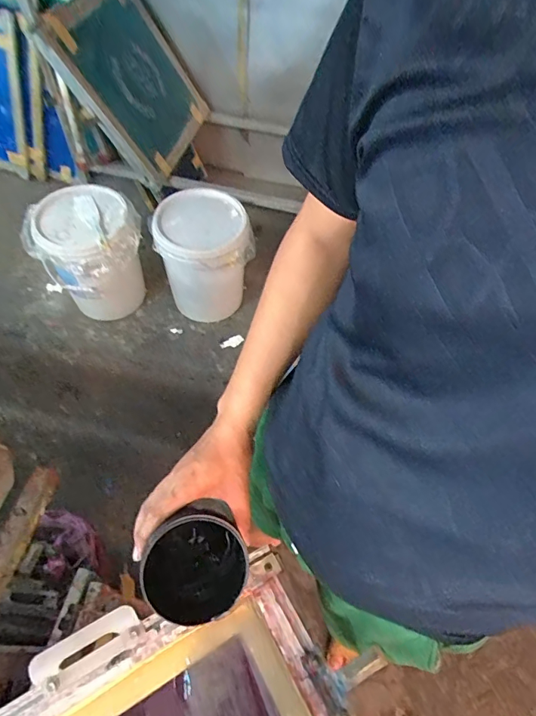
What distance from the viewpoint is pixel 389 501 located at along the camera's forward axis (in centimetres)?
29.2

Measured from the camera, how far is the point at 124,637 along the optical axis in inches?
20.99

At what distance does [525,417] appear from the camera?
0.684 feet

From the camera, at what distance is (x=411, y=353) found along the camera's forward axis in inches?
9.89

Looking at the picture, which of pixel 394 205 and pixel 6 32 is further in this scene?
pixel 6 32

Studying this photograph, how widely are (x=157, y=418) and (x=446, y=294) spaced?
1384 mm

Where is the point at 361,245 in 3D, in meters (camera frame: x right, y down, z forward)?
(0.054, -0.064, 0.259)

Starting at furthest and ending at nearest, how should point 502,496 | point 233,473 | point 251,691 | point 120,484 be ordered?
point 120,484, point 251,691, point 233,473, point 502,496

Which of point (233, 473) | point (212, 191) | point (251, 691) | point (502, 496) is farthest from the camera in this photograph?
point (212, 191)

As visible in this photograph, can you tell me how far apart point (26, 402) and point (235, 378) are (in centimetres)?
118.3

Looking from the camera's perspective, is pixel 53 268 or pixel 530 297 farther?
pixel 53 268

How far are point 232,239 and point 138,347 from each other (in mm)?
500

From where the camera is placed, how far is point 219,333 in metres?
1.64

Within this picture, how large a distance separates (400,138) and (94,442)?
4.519 feet

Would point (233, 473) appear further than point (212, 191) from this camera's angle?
No

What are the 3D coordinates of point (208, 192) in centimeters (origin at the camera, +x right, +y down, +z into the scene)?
(-19.5, -54.5, 149.0)

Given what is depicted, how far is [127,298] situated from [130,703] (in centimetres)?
129.4

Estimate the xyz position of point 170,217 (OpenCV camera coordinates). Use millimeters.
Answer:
(-299, -430, 1385)

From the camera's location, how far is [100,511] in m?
1.28

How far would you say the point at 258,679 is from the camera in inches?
21.91

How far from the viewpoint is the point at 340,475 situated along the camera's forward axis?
1.034 feet

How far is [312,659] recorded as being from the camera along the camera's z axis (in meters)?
0.55

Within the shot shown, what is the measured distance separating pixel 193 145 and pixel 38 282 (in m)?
0.77
